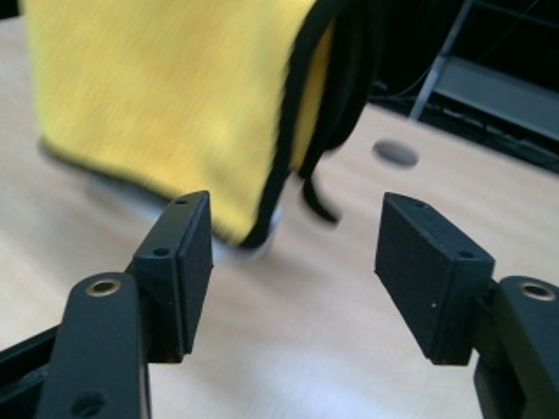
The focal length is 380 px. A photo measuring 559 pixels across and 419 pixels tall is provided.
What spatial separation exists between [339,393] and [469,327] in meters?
0.16

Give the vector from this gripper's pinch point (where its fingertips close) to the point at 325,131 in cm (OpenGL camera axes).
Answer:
(2.0, 4.8, -9.4)

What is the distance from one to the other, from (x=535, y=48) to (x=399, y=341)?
5.809 feet

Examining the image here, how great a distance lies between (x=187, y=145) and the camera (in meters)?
0.22

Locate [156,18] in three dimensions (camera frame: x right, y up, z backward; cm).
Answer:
(-6.5, 10.1, -19.7)

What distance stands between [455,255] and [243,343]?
17.9 centimetres

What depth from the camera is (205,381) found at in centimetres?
20.8

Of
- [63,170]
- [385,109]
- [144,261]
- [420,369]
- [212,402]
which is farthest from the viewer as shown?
[385,109]

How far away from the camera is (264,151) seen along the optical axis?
191 millimetres

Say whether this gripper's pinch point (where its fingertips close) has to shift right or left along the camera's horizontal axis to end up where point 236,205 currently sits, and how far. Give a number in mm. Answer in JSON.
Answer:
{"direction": "left", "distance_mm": 29}

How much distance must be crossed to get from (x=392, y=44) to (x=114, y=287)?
6.746ft

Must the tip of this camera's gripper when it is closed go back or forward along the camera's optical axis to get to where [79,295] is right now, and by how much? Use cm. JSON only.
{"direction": "back", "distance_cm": 4.8}

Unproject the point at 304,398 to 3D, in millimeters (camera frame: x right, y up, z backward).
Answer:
(14, -105, -211)

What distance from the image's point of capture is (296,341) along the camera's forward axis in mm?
235

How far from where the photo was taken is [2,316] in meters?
0.21

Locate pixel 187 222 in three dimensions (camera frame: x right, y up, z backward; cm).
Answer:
(-2.1, -0.3, -8.5)

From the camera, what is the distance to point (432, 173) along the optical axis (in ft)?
1.30

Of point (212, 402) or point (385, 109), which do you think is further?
point (385, 109)

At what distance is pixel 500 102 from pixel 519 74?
0.31 m

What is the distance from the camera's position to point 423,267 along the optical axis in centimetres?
8.3

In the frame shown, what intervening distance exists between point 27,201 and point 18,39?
32.5cm

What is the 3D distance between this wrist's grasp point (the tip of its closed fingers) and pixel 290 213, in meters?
0.20

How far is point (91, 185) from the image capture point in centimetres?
30.4

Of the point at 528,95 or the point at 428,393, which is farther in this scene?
the point at 528,95

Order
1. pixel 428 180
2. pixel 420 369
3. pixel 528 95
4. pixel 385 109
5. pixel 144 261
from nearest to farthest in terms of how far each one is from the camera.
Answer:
pixel 144 261 → pixel 420 369 → pixel 428 180 → pixel 528 95 → pixel 385 109

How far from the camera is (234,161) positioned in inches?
8.07
